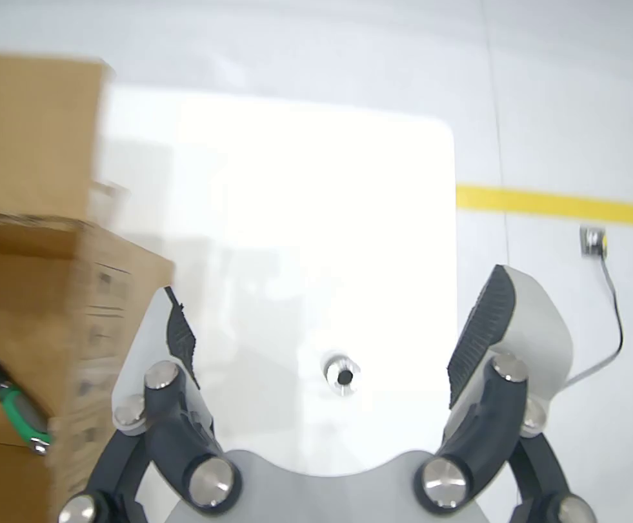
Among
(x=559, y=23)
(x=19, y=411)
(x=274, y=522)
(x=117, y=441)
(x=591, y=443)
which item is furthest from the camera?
(x=559, y=23)

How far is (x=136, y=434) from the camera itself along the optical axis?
0.079 m

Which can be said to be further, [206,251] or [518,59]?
[518,59]

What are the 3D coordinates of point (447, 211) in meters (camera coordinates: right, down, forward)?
(0.179, -0.067, 0.415)

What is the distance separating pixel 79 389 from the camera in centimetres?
23.7

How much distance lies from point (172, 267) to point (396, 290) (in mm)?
274

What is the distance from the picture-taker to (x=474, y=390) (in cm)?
7.0

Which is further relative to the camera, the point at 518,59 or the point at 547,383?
the point at 518,59

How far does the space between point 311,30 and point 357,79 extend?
263 millimetres

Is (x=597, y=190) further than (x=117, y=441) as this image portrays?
Yes

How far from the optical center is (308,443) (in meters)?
0.368

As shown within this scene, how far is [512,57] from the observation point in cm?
116.3

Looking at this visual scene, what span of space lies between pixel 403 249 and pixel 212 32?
114.9cm

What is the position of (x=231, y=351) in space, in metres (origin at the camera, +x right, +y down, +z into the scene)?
(-0.100, 0.106, 0.379)

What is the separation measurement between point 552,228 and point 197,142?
1.203m

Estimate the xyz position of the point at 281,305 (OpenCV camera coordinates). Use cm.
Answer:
(-4.4, 5.5, 39.0)

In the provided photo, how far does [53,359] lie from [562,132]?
63.48 inches

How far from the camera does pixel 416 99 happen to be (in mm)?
1094

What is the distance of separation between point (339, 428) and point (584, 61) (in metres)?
1.791

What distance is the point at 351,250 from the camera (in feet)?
1.325

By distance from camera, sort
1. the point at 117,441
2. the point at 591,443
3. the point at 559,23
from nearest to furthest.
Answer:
1. the point at 117,441
2. the point at 591,443
3. the point at 559,23

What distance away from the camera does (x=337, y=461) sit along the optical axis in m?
0.366

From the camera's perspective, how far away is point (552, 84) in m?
1.157
